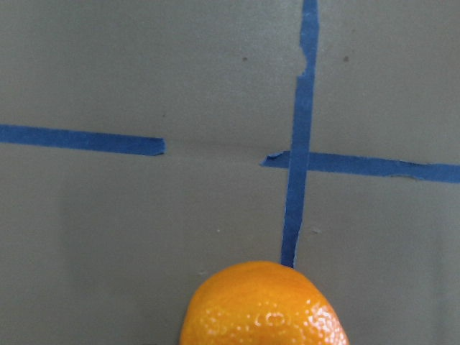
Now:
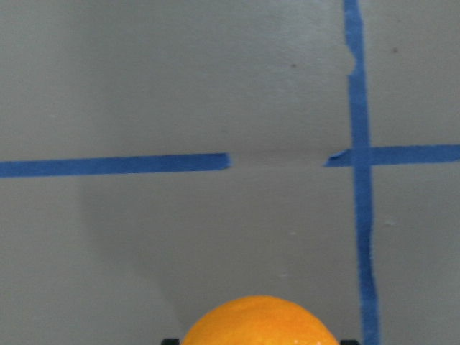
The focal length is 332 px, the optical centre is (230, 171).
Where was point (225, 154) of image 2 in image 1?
[161, 140]
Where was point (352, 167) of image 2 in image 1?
[288, 170]
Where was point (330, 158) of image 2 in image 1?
[267, 158]
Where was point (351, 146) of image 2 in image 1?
[289, 149]
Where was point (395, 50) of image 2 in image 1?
[346, 59]
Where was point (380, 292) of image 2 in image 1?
hidden
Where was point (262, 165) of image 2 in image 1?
[199, 155]
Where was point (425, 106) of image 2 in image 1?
[367, 118]
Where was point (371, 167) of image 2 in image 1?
[307, 172]
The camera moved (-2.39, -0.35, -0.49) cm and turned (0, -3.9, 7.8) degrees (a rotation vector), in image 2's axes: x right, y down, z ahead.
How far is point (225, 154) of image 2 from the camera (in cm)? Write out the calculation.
Match in image 1: (161, 140)
Lens distortion: small
With the camera's turn undone = (161, 140) rotated by (0, 3.9, -7.8) degrees = (181, 148)
Parallax in x = 181 - 225 = -44 px
Pixels from centre = 181 - 230 = -49 px
Depth = (focal length · move right - pixels from centre · move ahead) / parallax = (332 · (-2.39) - (-49) · (-0.49)) / (-44) = (-793.48 - 24.01) / (-44) = -817.49 / (-44) = 18.6 cm
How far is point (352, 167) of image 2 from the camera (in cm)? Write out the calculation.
Match in image 1: (288, 170)
Lens distortion: small
With the camera's turn undone = (288, 170) rotated by (0, 3.9, -7.8) degrees = (311, 160)
Parallax in x = 311 - 352 = -41 px
Pixels from centre = 311 - 230 = 81 px
Depth = (focal length · move right - pixels from centre · move ahead) / parallax = (332 · (-2.39) - 81 · (-0.49)) / (-41) = (-793.48 - (-39.69)) / (-41) = -753.79 / (-41) = 18.4 cm
